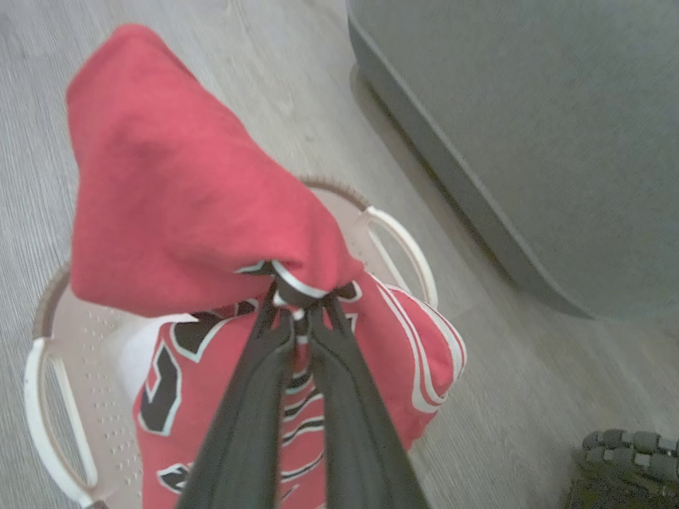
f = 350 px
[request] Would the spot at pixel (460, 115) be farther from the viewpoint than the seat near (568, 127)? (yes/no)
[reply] Yes.
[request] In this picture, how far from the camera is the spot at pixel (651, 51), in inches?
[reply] Maybe 11.0 in.
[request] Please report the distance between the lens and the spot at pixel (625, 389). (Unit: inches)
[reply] Its depth is about 20.8 in.
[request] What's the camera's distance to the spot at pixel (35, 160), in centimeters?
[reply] 45.0 cm, roughly.
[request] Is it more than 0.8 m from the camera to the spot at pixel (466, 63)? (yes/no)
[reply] No.
